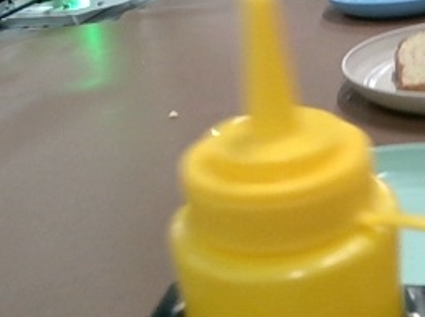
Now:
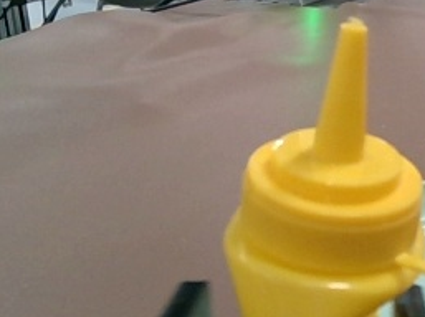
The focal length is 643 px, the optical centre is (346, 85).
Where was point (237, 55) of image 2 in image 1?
[24, 92]
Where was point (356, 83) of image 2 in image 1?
moved
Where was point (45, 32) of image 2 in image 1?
out of view
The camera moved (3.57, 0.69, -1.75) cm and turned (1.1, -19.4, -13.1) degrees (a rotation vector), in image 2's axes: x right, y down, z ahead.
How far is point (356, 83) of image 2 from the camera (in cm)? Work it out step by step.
Same point in image 1: it moved, so can't triangulate
Estimated depth ~ 12.1 cm
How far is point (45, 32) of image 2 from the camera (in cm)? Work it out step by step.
Same point in image 1: out of view, so can't triangulate
Estimated depth ~ 88.1 cm
